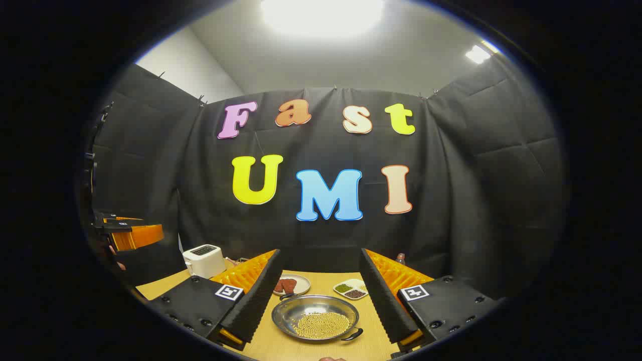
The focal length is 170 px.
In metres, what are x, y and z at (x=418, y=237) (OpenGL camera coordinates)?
(0.573, -0.361, -0.788)

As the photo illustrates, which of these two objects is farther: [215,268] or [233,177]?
[233,177]

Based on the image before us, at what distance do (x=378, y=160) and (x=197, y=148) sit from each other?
118.4 centimetres

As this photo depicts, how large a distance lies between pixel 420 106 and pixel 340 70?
66.24 inches

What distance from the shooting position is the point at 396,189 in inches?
33.82

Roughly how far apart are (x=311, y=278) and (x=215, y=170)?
931 millimetres

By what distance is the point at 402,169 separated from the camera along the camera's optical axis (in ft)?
2.864

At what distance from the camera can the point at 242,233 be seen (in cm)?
85.3

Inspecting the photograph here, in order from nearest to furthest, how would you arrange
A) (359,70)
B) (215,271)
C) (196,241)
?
(215,271) → (196,241) → (359,70)

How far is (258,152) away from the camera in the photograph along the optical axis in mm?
905

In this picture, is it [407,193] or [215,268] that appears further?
[407,193]

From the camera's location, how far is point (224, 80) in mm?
1607

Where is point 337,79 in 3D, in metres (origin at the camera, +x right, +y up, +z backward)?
(0.245, 1.902, -2.080)

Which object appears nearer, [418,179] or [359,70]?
[418,179]

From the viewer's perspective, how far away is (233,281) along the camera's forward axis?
0.077m

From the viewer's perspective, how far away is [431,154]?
852 mm

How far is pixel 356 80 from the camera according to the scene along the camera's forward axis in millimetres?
2069

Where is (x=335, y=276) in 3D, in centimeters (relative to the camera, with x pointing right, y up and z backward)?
(7.5, -57.4, -75.2)

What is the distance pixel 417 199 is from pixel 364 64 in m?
2.328

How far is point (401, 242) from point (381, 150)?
635 millimetres

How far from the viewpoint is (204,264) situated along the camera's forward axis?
516 millimetres

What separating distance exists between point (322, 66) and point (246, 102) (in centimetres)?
168.3

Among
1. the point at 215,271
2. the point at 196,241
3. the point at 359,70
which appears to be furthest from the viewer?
the point at 359,70
